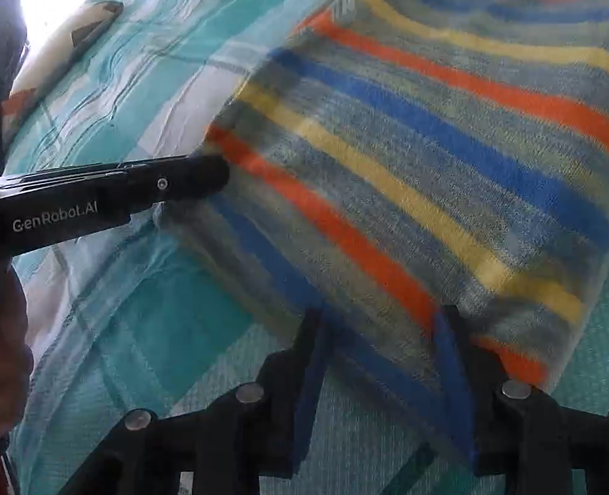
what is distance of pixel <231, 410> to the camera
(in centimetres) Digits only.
7.2
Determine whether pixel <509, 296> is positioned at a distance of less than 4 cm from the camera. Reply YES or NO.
NO
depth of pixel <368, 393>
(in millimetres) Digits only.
98
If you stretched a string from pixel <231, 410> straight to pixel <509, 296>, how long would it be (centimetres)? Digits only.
7.3
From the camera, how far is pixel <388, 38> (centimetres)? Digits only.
15.8
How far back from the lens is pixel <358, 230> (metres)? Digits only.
0.120
